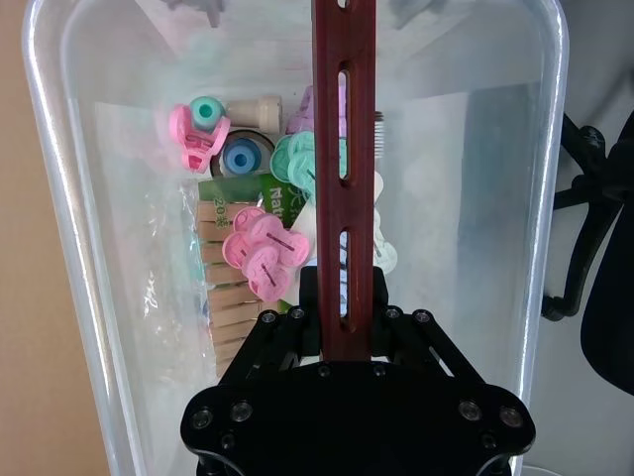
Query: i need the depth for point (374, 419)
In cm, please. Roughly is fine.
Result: Somewhere near 11 cm.
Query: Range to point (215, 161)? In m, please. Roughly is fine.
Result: Close to 0.28 m.
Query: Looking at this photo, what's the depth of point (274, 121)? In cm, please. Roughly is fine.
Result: Depth: 29 cm.
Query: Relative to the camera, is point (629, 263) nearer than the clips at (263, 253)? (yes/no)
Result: No
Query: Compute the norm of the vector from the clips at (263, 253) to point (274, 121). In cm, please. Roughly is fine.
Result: Roughly 10 cm in a straight line.
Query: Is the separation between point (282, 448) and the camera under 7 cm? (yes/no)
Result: No
